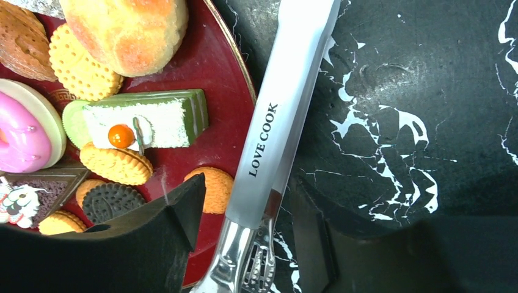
[request] Someone directly in front of the camera, looking back at it, wants to face the pink donut. Should they turn right or left?
[A] right
[B] left
[reply] A
[request] Which side border of the image, left or right, has more space between it and the biscuit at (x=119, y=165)?
[A] right
[B] left
[reply] A
[request] Should someone who says the biscuit appears left of the gripper in the wrist camera view be corrected?
[A] no
[B] yes
[reply] A
[request] Does a leftward nudge carry the pink donut away from the centre or toward the centre of the image?
[A] toward the centre
[B] away from the centre
[reply] B
